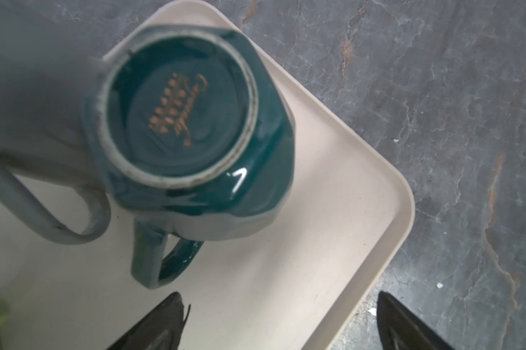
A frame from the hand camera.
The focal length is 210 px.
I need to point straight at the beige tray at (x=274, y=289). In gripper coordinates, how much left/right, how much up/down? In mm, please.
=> left 6 millimetres, then down 54 millimetres
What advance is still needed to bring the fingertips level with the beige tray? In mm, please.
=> 46 millimetres
